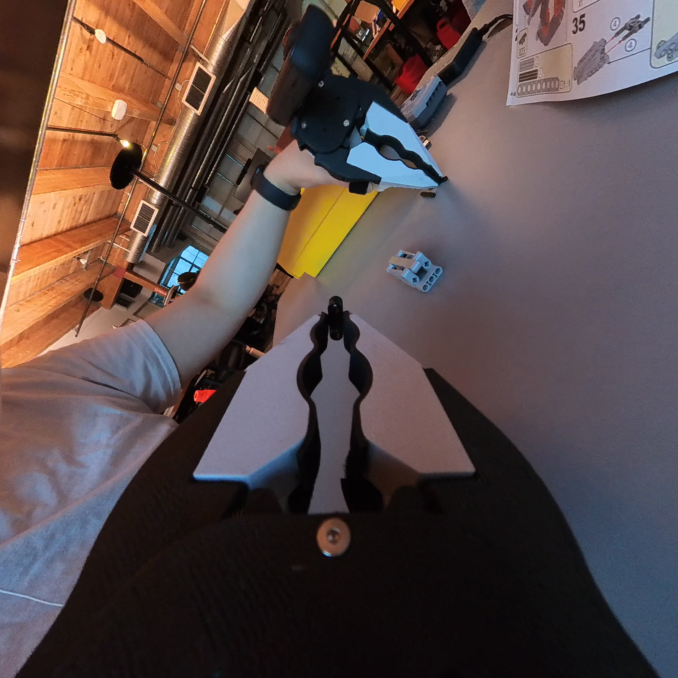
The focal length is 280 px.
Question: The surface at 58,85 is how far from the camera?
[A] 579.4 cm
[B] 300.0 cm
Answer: B

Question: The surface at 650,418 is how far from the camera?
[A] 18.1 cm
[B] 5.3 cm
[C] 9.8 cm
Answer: C

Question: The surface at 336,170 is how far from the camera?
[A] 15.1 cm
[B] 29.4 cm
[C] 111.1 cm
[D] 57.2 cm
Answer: B

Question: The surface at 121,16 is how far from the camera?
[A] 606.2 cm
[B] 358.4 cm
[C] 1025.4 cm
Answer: B

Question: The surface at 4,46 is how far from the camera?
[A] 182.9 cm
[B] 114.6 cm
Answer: A

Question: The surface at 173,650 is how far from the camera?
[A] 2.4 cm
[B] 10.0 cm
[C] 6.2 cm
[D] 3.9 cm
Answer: D

